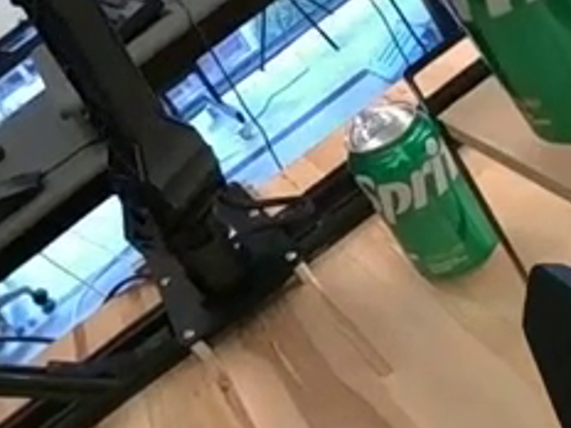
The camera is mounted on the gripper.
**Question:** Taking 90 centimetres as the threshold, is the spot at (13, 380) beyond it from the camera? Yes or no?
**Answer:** no

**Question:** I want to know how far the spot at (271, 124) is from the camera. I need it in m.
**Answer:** 3.164 metres

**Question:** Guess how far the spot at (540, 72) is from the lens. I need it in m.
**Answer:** 0.313 metres

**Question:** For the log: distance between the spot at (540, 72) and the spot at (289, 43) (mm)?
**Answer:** 3355 millimetres

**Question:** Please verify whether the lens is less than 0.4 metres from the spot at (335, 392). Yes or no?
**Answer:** no

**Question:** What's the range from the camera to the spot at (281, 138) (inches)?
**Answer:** 118.7 inches

